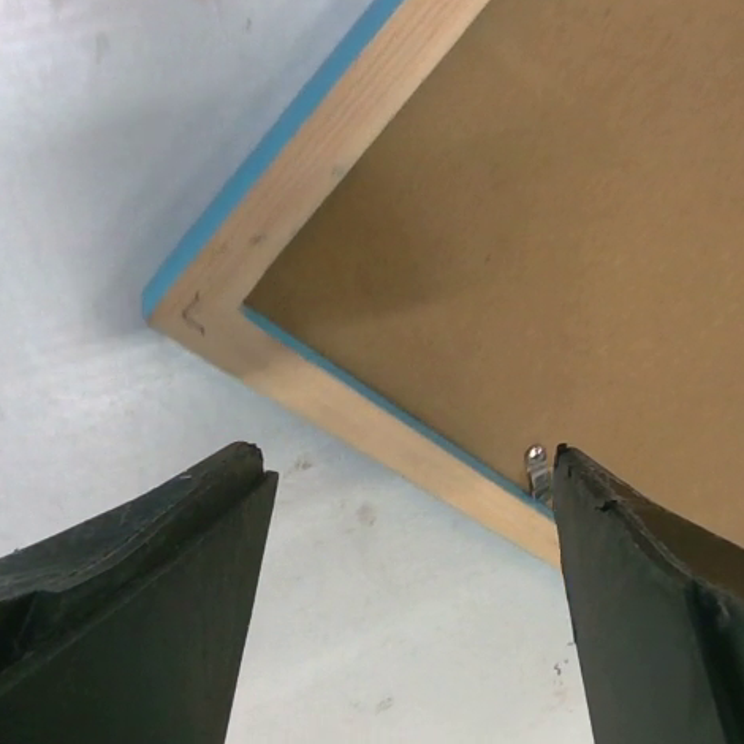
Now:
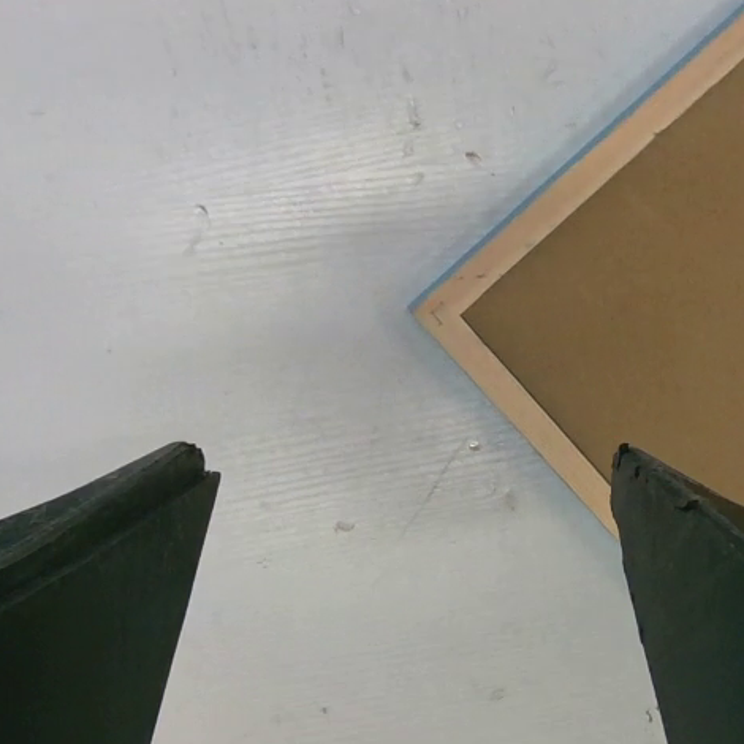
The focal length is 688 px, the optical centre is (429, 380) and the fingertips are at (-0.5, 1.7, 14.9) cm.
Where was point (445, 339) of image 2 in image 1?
[217, 352]
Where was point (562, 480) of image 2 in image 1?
[424, 490]
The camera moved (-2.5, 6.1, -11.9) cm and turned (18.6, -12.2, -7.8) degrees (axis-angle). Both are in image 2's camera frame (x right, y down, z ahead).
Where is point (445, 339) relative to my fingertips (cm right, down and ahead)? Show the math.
Same point in image 1: (217, 352)
Lens distortion: small
Corrected for the turn = (217, 352) rotated by (-18.6, 12.2, 7.8) degrees = (356, 558)
Parallax in y = 558 - 339 = 219 px
Pixels from centre = 558 - 380 = 178 px
Depth = (focal length * move down - pixels from centre * move ahead) / parallax = (688 * 6.1 - 178 * (-11.9)) / 219 = (4196.8 - (-2118.2)) / 219 = 6315 / 219 = 28.8 cm
Right of the camera = (x - centre x) * depth / focal length = (445 - 429) * 28.8 / 688 = 0.7 cm
Down from the camera = (y - centre y) * depth / focal length = (339 - 380) * 28.8 / 688 = -1.7 cm
From the fingertips = (right, down, depth) - fingertips = (0.7, -1.7, 28.8) - (-0.5, 1.7, 14.9) = (1.2, -3.4, 13.9) cm
Would closing now pinch that exact spot? no
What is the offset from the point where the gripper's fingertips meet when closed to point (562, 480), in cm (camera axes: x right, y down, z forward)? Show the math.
Same point in image 1: (424, 490)
Lens distortion: small
Corrected for the turn = (424, 490) rotated by (-18.6, 12.2, 7.8) degrees = (548, 755)
Parallax in y = 755 - 480 = 275 px
Pixels from centre = 755 - 380 = 375 px
Depth = (focal length * move down - pixels from centre * move ahead) / parallax = (688 * 6.1 - 375 * (-11.9)) / 275 = (4196.8 - (-4462.5)) / 275 = 8659.3 / 275 = 31.5 cm
Right of the camera = (x - centre x) * depth / focal length = (562 - 429) * 31.5 / 688 = 6.1 cm
Down from the camera = (y - centre y) * depth / focal length = (480 - 380) * 31.5 / 688 = 4.6 cm
From the fingertips = (right, down, depth) - fingertips = (6.1, 4.6, 31.5) - (-0.5, 1.7, 14.9) = (6.6, 2.9, 16.6) cm
Would closing now pinch that exact spot? no
